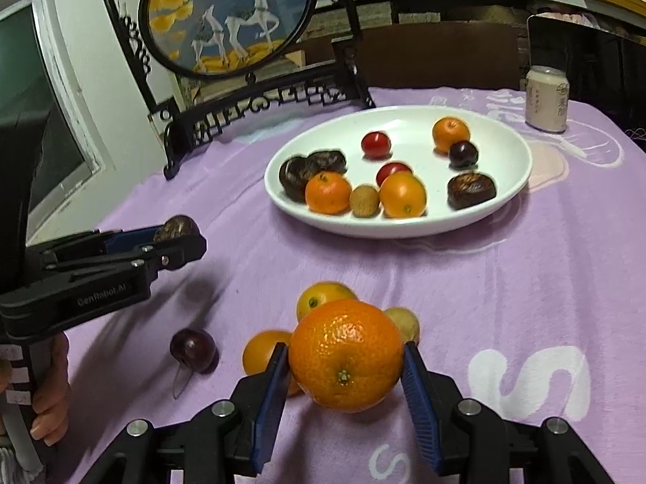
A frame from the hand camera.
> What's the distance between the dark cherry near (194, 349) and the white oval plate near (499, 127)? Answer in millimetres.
~345 mm
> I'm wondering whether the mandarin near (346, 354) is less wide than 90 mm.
yep
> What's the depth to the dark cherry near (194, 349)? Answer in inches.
~6.6 in
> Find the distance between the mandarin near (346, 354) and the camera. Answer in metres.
~0.100 m
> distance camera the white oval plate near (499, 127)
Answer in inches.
~10.7 in
